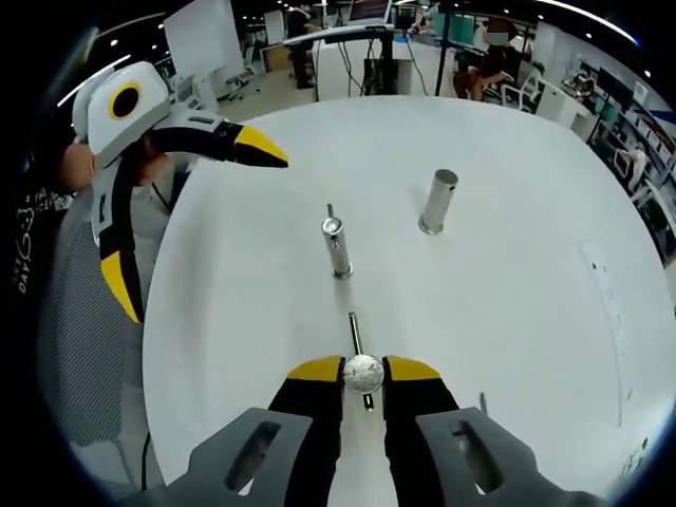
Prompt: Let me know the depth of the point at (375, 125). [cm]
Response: 31.9 centimeters.

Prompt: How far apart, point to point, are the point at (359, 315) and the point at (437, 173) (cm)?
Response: 12.7 centimeters.

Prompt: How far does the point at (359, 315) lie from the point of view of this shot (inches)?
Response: 6.7 inches.

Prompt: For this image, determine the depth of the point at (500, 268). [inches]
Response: 7.2 inches.

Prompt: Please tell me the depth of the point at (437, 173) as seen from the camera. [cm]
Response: 15.9 centimeters.

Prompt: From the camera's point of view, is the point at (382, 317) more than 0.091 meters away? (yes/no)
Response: Yes.

